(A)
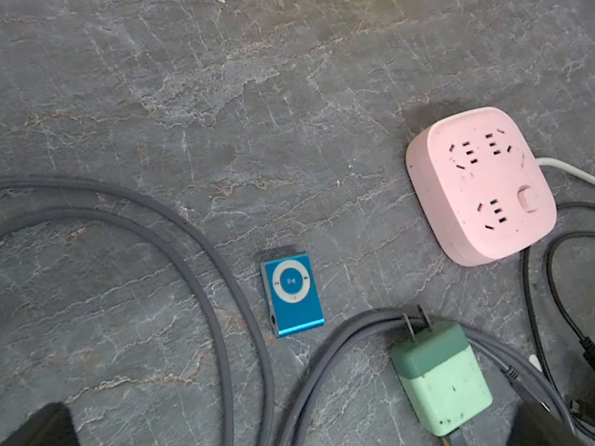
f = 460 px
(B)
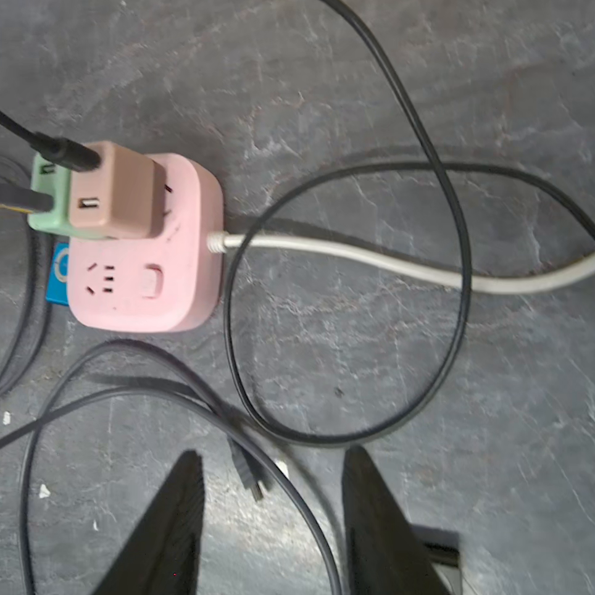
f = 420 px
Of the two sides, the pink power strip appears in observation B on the left.
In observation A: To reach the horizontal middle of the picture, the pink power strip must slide left.
